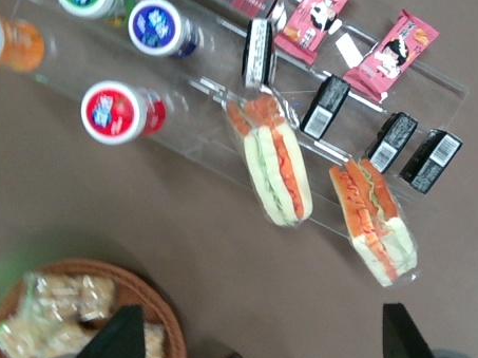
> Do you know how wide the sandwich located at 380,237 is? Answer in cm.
4.9
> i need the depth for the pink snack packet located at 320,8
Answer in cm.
50.6
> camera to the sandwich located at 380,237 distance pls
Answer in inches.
14.1
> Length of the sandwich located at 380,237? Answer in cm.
13.5
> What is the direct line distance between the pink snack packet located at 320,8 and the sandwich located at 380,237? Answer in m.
0.302
